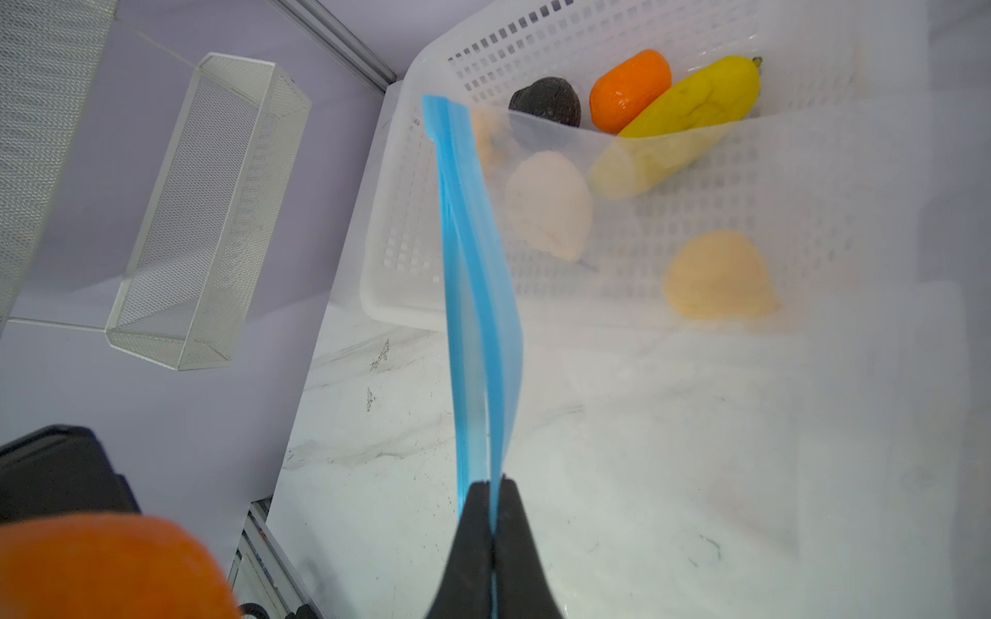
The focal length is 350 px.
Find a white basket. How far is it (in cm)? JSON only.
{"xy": [191, 278], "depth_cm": 45.4}
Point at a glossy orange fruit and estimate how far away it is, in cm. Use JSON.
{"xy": [627, 88], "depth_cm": 26.3}
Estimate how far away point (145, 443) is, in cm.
46.7
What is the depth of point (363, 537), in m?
0.41
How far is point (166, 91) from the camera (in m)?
0.43
